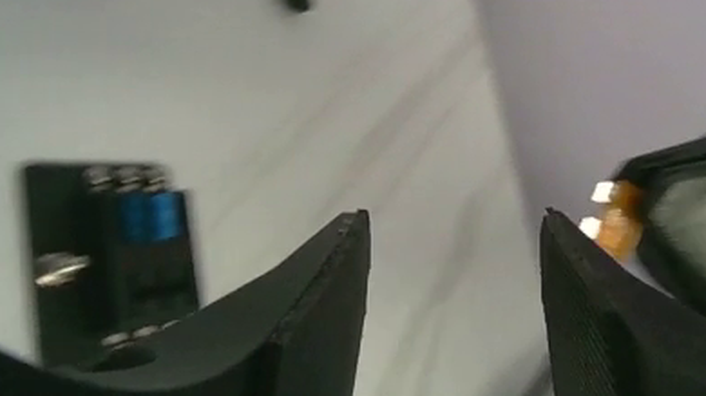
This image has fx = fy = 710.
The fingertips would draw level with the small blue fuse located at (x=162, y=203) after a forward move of 9.0 centimetres.
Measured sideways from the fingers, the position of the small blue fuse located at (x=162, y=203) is 11.9 centimetres left.
